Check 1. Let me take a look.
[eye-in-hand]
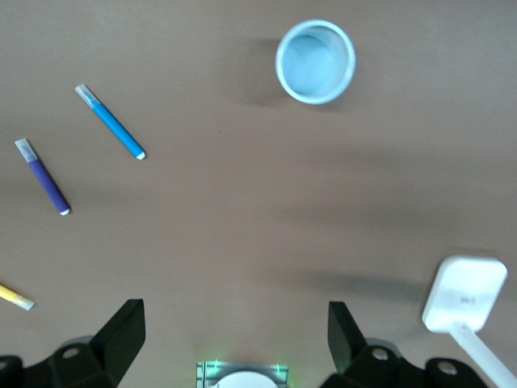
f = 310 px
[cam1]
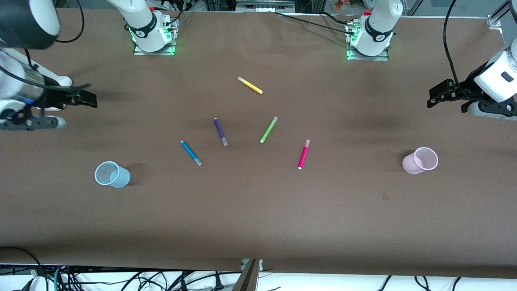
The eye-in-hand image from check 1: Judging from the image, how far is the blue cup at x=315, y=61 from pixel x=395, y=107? about 5.6 in
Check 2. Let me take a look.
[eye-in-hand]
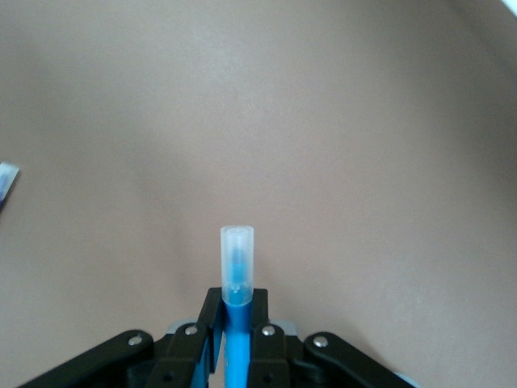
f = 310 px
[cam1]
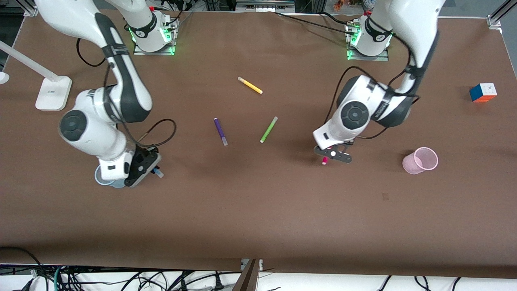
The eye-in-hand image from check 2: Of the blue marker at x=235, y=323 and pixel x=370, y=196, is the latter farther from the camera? yes
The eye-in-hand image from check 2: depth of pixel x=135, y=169 about 12.3 in
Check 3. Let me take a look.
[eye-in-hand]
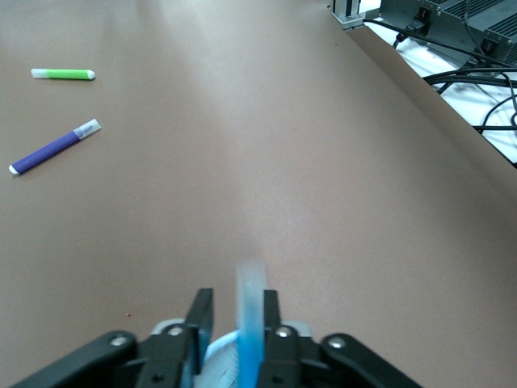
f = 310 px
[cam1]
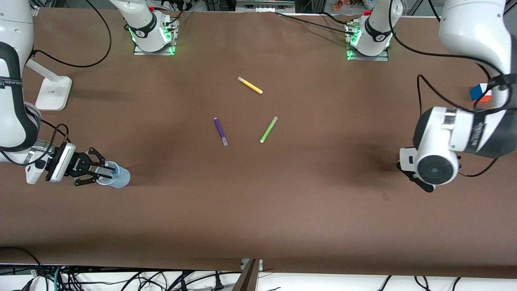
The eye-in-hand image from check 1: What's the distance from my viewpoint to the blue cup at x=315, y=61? about 17.5 in
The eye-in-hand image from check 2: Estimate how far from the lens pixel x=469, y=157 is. about 11.8 in
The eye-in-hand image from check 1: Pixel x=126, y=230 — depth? about 21.3 in
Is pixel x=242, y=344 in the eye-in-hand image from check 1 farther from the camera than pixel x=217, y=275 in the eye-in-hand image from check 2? yes
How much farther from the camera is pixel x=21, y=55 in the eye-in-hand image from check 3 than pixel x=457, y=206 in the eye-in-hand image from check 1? 4.4 in
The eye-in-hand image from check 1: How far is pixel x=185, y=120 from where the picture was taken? about 18.8 in
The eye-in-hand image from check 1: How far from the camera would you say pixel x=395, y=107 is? about 18.7 in
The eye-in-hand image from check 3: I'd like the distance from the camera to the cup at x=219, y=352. about 10.4 in
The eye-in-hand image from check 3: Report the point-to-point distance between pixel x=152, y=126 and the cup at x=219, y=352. about 12.9 in
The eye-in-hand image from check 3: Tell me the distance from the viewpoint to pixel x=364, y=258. about 11.9 in
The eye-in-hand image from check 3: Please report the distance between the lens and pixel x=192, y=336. about 4.8 in
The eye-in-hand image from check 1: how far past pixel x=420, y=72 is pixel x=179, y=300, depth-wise about 5.5 in
